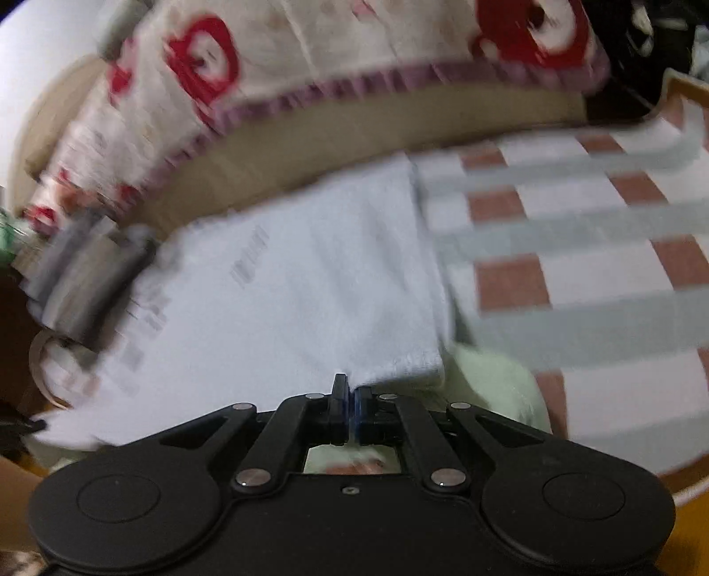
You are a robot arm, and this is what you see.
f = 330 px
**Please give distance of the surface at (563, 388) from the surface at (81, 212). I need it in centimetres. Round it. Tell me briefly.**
roughly 96 centimetres

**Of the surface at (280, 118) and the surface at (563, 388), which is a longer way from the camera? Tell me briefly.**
The surface at (280, 118), it's more distant.

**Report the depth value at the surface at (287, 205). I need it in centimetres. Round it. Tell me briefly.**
It's about 63 centimetres away.

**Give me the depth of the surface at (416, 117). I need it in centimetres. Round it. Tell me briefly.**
I'd say 50 centimetres.

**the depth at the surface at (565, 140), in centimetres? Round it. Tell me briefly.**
Close to 40 centimetres.

